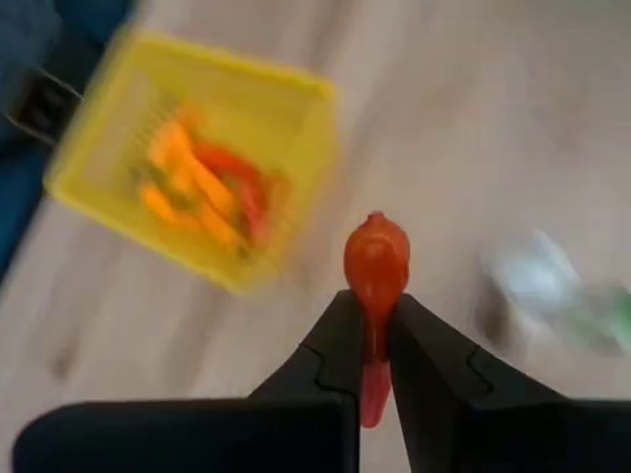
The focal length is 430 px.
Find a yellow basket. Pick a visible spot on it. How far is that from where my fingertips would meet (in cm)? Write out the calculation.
Where the fingertips would meet: pixel (379, 311), depth ≈ 10.9 cm
Yellow basket: pixel (264, 103), depth ≈ 25.4 cm
Ahead = object depth - fingertip depth = 25.4 - 10.9 = 14.5 cm
Right of the fingertips ≈ -5.4 cm
Down from the fingertips ≈ -10.0 cm
Straight-line distance = √(ahead² + right² + down²) = √(14.5² + (-5.4)² + (-10.0)²) = 18.4 cm
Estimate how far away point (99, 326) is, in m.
0.289
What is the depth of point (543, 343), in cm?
21.0
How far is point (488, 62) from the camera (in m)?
0.251
